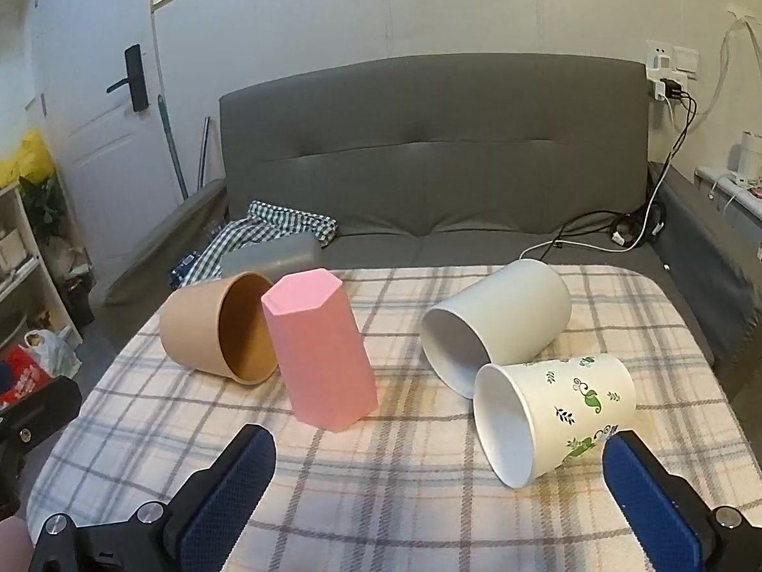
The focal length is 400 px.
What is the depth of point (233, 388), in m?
0.295
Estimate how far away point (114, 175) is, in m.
1.121
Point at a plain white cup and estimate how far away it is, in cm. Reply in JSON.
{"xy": [503, 320], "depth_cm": 24.9}
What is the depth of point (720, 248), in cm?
58.8
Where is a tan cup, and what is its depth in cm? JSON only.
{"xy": [211, 326], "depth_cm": 25.0}
